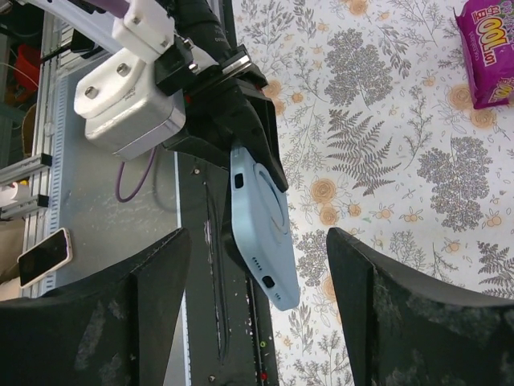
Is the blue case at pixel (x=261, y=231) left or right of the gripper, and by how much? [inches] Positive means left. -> -0.1
